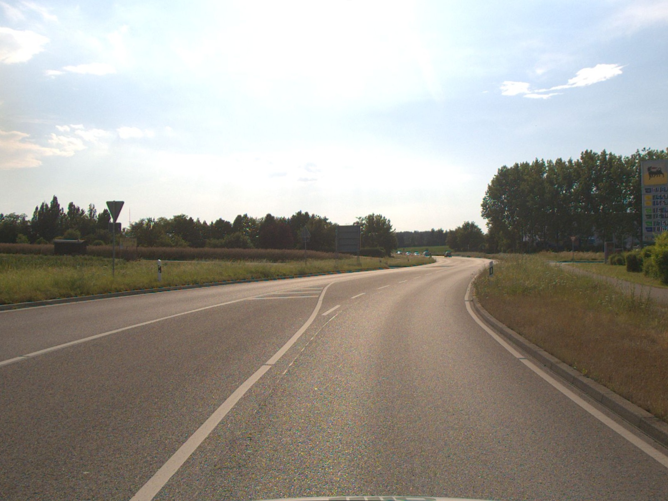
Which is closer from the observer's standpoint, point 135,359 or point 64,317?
point 135,359

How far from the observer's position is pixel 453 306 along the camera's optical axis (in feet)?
63.3

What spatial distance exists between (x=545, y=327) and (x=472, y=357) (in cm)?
247

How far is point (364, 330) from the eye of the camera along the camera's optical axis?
13.4m

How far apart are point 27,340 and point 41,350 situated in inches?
46.1

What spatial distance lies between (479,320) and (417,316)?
1463 millimetres

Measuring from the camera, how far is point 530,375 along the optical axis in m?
8.55

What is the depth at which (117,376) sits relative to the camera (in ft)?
26.7

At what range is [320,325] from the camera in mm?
13846

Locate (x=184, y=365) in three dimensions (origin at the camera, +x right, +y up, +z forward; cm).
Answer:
(-195, -144, 885)

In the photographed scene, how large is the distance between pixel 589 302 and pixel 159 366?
12.4m

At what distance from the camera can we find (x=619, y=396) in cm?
682

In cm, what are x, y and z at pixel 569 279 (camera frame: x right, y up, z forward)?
(803, -96, 2288)

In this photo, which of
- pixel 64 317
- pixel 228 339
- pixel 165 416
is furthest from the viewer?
pixel 64 317

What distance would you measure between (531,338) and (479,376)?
304 cm

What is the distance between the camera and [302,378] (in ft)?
27.0

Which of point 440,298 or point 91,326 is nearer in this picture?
point 91,326

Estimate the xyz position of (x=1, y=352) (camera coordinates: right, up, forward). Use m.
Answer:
(-4.72, -1.38, 9.68)

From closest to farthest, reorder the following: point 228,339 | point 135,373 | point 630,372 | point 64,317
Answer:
point 630,372
point 135,373
point 228,339
point 64,317

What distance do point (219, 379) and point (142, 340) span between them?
369 cm

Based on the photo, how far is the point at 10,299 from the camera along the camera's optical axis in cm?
1674

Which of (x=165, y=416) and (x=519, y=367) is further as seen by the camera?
(x=519, y=367)

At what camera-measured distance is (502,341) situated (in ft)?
38.2
